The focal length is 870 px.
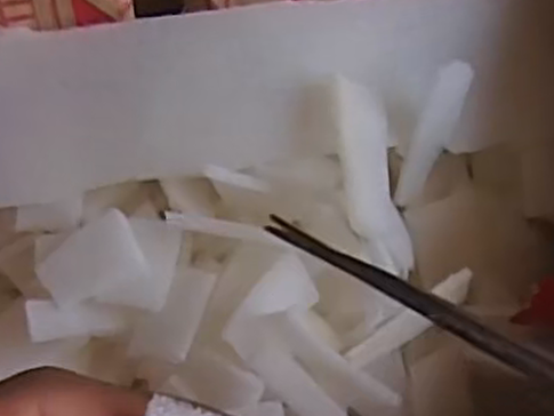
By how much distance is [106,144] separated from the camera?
24.5 centimetres

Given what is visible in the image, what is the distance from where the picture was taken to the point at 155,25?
0.796ft

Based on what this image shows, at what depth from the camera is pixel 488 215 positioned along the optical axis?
0.911 feet

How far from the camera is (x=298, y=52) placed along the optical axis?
0.243 meters

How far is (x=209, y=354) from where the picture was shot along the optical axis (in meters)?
0.224

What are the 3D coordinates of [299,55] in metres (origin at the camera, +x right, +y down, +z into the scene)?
(0.006, -0.042, 0.243)

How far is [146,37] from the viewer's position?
9.55 inches

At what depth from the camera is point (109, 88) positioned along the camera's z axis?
0.243 meters

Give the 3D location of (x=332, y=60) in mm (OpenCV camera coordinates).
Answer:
(15, -40, 243)

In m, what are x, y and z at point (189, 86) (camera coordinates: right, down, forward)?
(-0.025, -0.034, 0.243)

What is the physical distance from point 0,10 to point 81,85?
3.1 cm

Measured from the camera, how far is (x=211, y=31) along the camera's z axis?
24.3 cm

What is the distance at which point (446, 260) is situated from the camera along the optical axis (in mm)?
270
